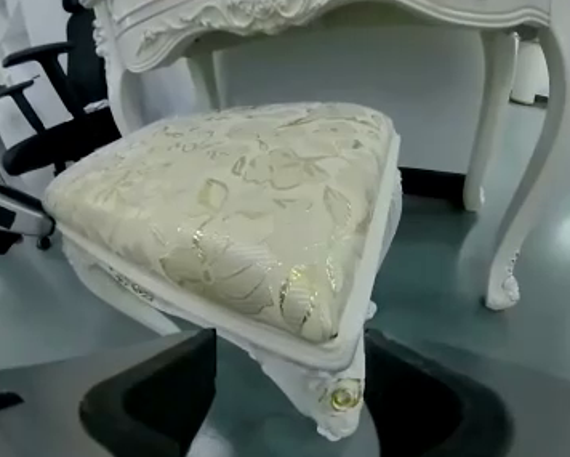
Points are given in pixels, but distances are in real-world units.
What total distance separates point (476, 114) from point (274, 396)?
88.2cm

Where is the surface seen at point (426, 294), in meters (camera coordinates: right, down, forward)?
(0.328, 0.156, 0.508)

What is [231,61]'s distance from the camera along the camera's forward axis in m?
0.751

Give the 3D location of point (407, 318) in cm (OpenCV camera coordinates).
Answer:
(26.2, 19.6, 47.4)

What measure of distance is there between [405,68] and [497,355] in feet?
2.469

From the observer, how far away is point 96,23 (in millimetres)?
385

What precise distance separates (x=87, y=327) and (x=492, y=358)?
0.968 meters

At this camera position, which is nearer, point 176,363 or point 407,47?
point 176,363

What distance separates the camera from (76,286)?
669 millimetres

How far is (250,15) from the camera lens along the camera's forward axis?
29.9 centimetres

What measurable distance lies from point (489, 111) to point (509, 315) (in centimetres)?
51.2

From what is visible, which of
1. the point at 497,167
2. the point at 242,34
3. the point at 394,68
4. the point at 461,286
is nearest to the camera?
the point at 242,34

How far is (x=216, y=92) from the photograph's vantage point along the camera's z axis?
2.638ft

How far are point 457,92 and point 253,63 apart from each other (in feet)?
2.162

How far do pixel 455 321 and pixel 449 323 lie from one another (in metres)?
0.016

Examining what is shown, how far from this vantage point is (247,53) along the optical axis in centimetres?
71.4

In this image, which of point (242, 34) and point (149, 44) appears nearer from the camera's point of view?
point (242, 34)

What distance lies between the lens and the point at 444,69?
0.526 m

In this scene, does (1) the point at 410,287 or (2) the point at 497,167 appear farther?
(2) the point at 497,167

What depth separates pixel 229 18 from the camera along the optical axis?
1.023 feet

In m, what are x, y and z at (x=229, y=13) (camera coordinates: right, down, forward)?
(-0.092, -0.346, 0.306)

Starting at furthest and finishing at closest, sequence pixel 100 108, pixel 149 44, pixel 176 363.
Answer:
1. pixel 100 108
2. pixel 149 44
3. pixel 176 363

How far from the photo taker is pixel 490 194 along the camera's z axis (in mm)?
677
